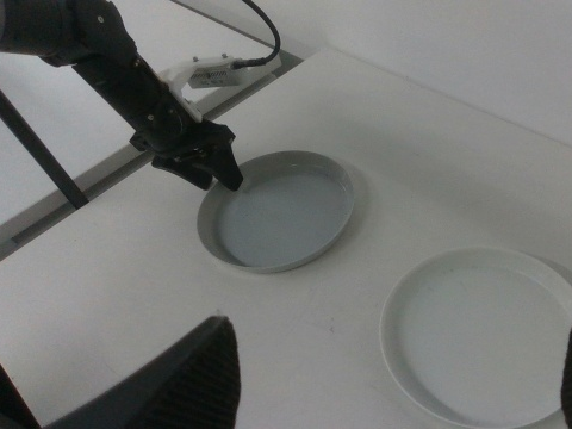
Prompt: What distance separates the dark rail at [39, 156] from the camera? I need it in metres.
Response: The distance from the camera to the dark rail at [39, 156] is 0.593 metres.

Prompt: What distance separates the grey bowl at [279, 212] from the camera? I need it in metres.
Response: The distance from the camera to the grey bowl at [279, 212] is 0.624 metres.

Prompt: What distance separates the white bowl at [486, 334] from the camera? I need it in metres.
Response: The distance from the camera to the white bowl at [486, 334] is 0.492 metres.

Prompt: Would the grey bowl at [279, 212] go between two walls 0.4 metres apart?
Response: Yes

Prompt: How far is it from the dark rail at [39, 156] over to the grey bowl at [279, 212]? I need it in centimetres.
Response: The 3D distance between the dark rail at [39, 156] and the grey bowl at [279, 212] comes to 26.6 centimetres.

